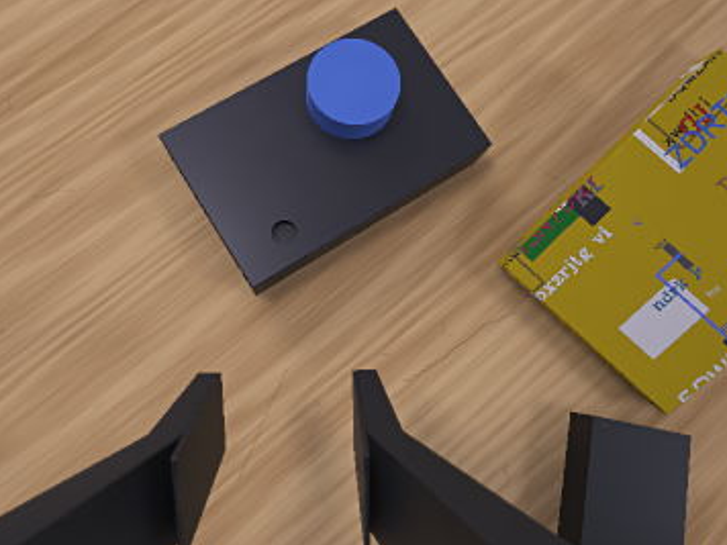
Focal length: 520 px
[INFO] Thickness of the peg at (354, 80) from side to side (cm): 3.2
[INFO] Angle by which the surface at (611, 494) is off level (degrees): 0
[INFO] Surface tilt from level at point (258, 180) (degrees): 0
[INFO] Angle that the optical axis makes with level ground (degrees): 77
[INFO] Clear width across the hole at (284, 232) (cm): 0.9
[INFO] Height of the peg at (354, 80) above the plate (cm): 1.1
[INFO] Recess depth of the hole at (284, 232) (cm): 0.4
